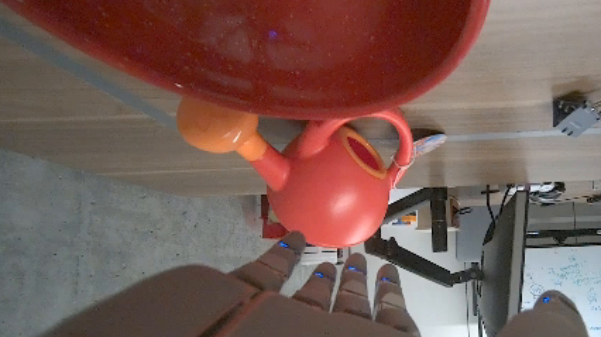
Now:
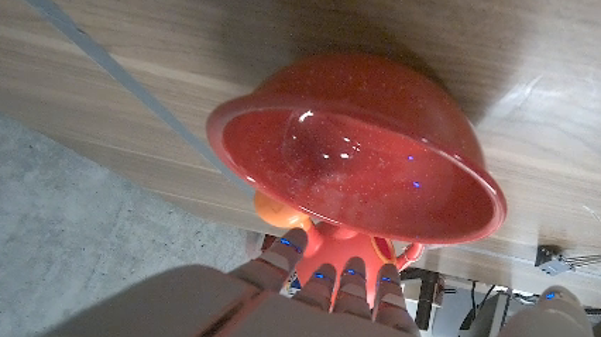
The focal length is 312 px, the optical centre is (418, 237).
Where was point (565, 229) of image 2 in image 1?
[586, 53]
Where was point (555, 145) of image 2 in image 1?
out of view
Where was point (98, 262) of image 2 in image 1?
[79, 265]
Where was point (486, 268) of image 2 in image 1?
[496, 162]
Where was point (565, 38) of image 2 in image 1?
out of view
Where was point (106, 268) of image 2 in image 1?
[92, 269]
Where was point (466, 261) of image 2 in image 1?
[473, 159]
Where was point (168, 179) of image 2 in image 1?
[109, 151]
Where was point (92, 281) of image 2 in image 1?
[81, 285]
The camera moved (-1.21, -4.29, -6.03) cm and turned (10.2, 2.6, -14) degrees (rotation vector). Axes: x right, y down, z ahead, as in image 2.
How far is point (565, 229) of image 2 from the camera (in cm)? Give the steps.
In image 1: (586, 53)
Lens distortion: small, but non-square pixels can throw off triangulation
Estimated depth ≈ 31.3 cm
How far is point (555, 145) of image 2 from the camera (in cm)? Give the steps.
In image 1: out of view, so can't triangulate
Estimated depth ≈ 19.2 cm
